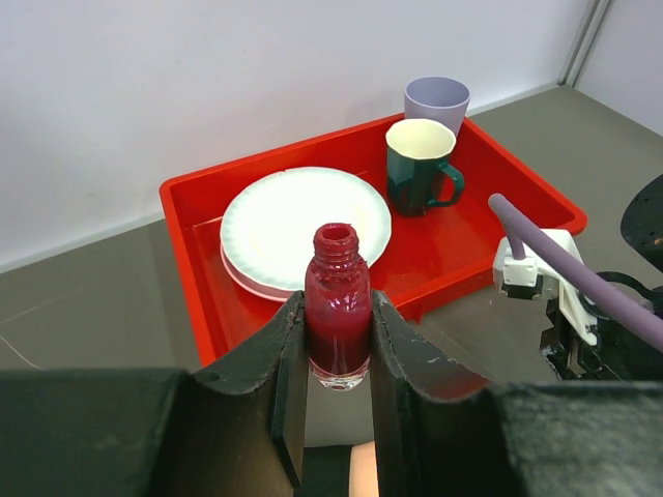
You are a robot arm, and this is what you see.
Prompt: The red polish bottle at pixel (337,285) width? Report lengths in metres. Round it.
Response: 0.02 m

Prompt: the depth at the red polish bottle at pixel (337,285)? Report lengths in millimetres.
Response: 112 mm

